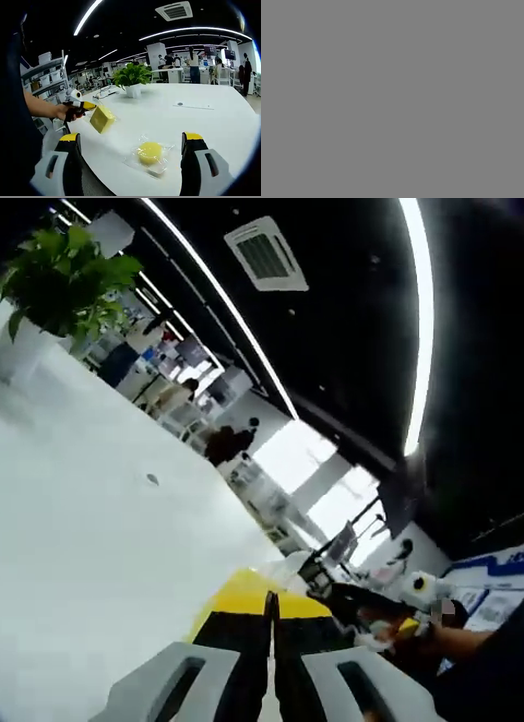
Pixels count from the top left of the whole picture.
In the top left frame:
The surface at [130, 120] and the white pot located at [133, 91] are 360 mm apart.
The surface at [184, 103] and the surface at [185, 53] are 6208 mm apart.
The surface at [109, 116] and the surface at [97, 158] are 194 mm apart.
